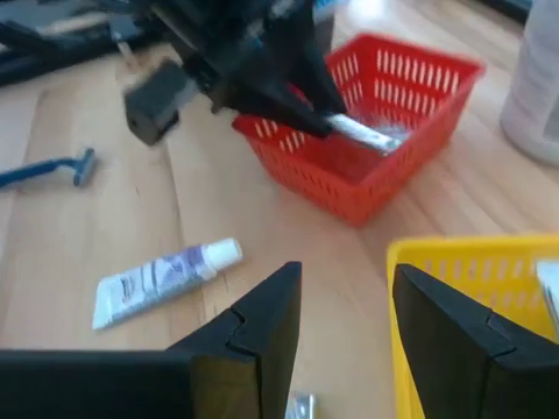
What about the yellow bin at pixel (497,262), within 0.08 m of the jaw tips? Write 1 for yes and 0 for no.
0
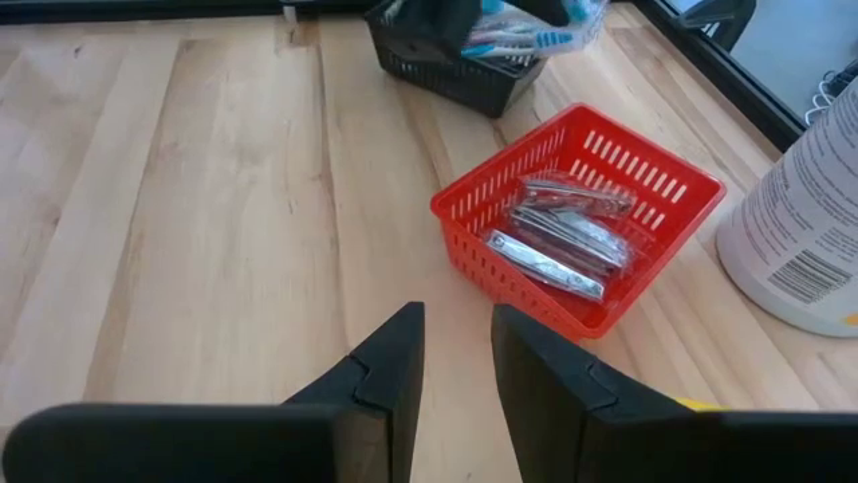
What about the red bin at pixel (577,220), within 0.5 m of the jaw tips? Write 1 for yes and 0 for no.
1
